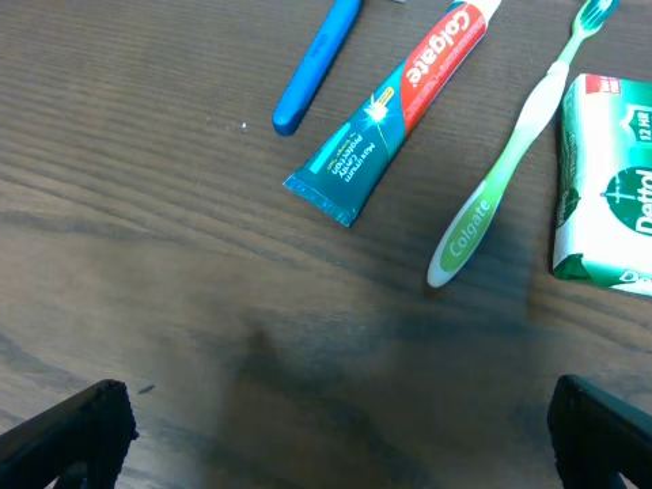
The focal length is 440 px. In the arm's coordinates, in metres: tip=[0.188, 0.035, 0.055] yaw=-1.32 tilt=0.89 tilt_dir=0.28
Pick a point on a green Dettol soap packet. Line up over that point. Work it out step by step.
Green Dettol soap packet: at (647, 231)
Going straight down, the gripper lands at: (331, 419)
Error right in the picture ≈ 0.109 m
Error up in the picture ≈ 0.059 m
Picture right, in the arm's axes = (cos(yaw), sin(yaw)) = (cos(-1.32), sin(-1.32)) = (0.248, -0.969)
Picture up, in the arm's axes = (-sin(yaw), cos(yaw)) = (0.969, 0.248)
Move = error right × picture right + error up × picture up = 0.109 × (0.248, -0.969) + 0.059 × (0.969, 0.248) = (0.084, -0.091) m
Goal = tip + move = (0.188, 0.035) + (0.084, -0.091) = (0.272, -0.056) m
Distance to move = √(0.084² + (-0.091)²) = 0.124 m
Lined up to begin with (within 0.02 m)? 0.124 ≥ 0.02, so no
